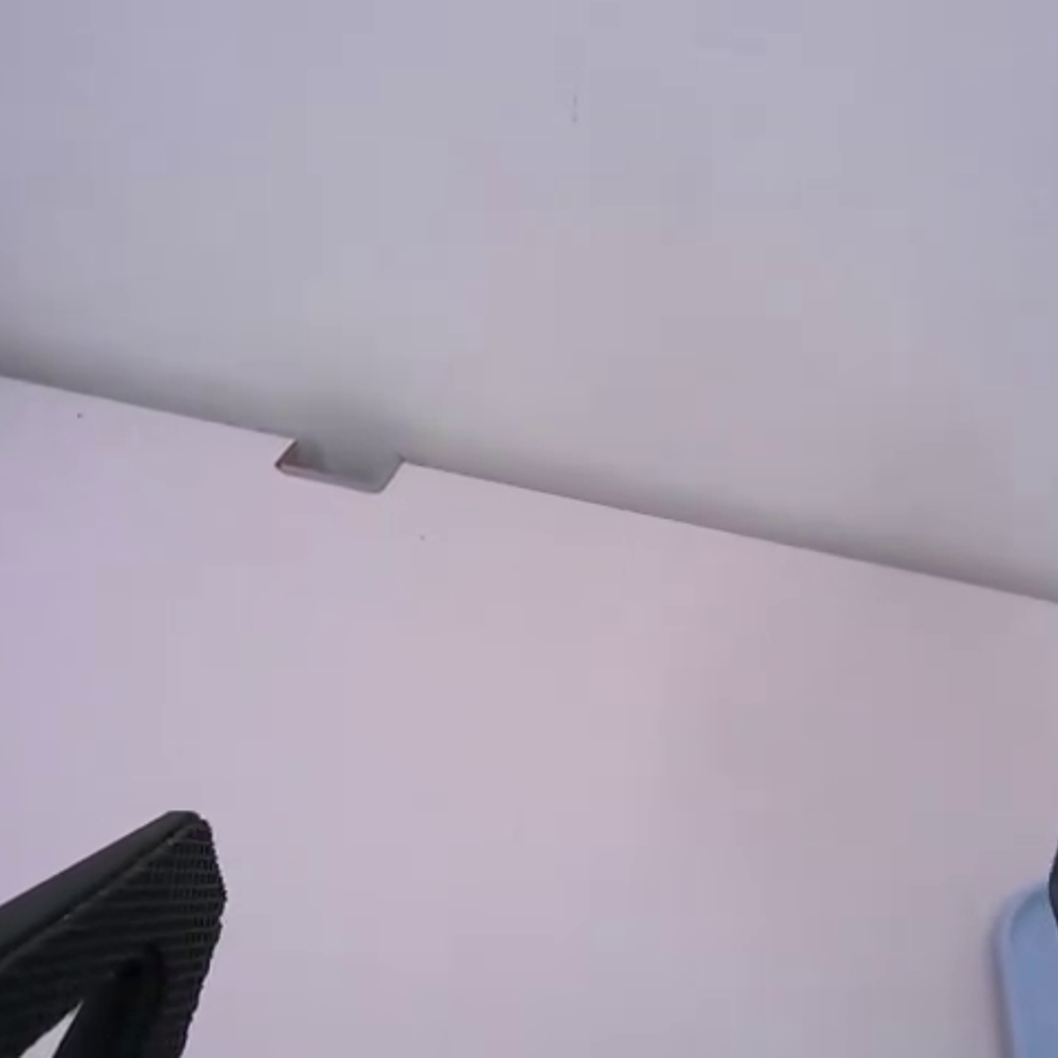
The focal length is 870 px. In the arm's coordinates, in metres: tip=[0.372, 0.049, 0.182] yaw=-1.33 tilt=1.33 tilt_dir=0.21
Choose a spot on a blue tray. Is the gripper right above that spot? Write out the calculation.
Blue tray: at (1045, 1019)
Spot straight below the gripper: below the picture
Offset right in the picture ≈ 0.168 m
Offset up in the picture ≈ 0.073 m
Picture right, in the arm's axes = (cos(yaw), sin(yaw)) = (cos(-1.33), sin(-1.33)) = (0.238, -0.971)
Picture up, in the arm's axes = (-sin(yaw), cos(yaw)) = (0.971, 0.238)
Move = offset right · picture right + offset up · picture up = 0.168 · (0.238, -0.971) + 0.073 · (0.971, 0.238) = (0.111, -0.146) m
Target = tip + move = (0.372, 0.049) + (0.111, -0.146) = (0.483, -0.097) m
Length of the move = √(0.111² + (-0.146)²) = 0.183 m
Lined up (within 0.02 m)? 0.183 ≥ 0.02, so no
